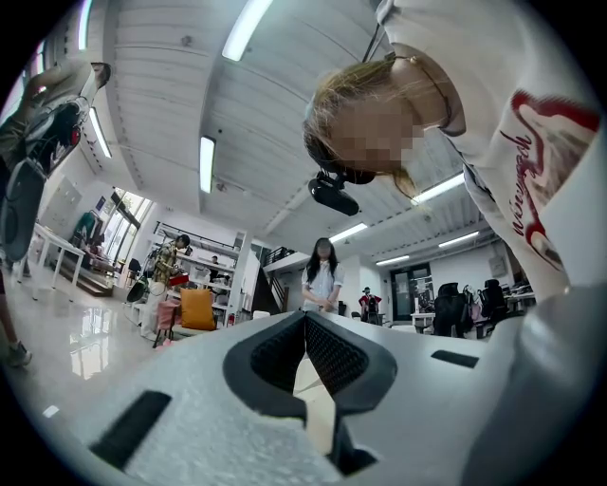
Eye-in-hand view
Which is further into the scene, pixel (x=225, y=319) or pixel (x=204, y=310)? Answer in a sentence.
Pixel (x=225, y=319) is further away.

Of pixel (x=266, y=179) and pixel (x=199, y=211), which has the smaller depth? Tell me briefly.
Pixel (x=266, y=179), it seems.

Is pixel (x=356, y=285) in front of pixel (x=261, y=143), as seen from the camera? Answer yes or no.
no

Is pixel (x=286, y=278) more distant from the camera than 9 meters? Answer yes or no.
no

